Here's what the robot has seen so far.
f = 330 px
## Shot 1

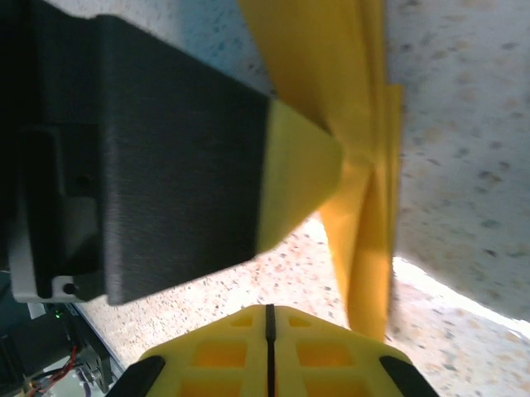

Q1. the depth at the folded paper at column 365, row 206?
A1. 0.106 m.

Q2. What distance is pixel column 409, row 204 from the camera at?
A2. 0.099 m.

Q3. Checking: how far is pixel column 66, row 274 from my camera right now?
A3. 0.075 m.

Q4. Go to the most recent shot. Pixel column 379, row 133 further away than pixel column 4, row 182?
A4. Yes.

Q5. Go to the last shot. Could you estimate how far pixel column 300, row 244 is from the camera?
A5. 0.133 m.

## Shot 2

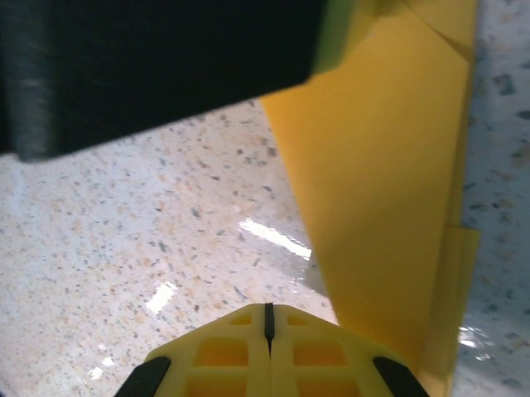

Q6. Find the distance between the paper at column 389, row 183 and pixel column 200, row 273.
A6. 0.081 m.

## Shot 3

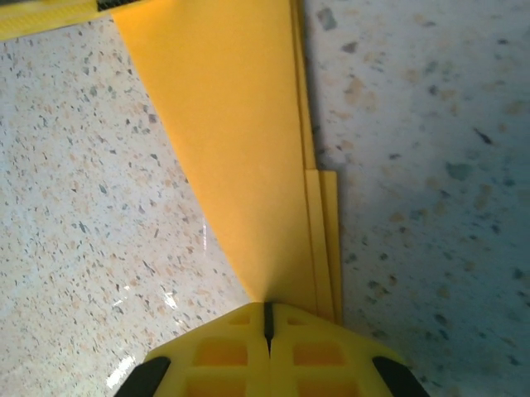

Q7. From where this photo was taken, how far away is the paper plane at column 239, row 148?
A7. 0.081 m.

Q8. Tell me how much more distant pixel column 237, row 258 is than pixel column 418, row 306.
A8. 0.021 m.

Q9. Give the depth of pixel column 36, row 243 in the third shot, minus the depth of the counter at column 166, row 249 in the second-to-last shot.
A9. 0.028 m.

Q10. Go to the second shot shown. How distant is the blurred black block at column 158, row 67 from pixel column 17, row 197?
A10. 0.211 m.

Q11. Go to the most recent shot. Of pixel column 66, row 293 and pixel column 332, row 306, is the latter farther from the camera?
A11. No.

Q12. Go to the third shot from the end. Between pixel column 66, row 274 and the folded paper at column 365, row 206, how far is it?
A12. 0.086 m.

